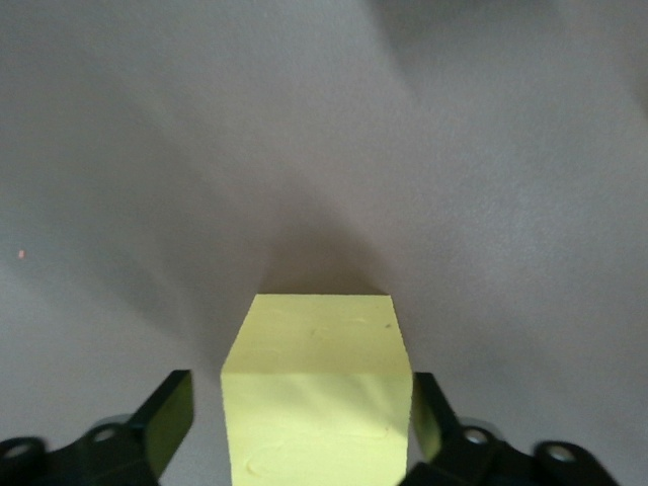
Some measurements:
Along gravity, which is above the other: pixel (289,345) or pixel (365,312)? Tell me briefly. It's pixel (289,345).
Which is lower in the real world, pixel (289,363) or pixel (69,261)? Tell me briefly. It's pixel (69,261).
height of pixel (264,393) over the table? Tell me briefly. It's 0.059 meters up.
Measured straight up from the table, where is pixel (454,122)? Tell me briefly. It's 0.000 meters up.
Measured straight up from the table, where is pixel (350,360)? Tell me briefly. It's 0.051 meters up.
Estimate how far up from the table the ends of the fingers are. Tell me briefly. I'd estimate 0.027 meters.
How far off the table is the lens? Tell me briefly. The camera is at 0.164 meters.
